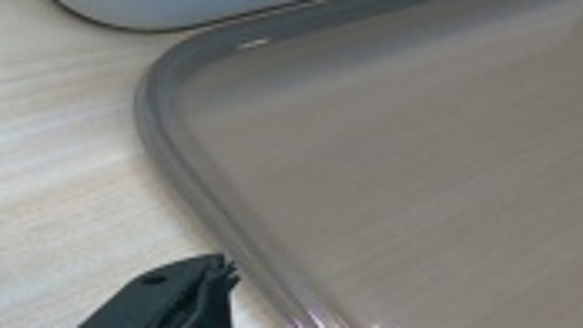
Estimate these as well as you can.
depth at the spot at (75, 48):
214 mm
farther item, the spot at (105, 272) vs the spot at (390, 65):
the spot at (390, 65)
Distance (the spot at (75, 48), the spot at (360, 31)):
86 mm
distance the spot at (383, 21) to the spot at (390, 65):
23 mm
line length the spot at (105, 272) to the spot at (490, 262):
94 mm
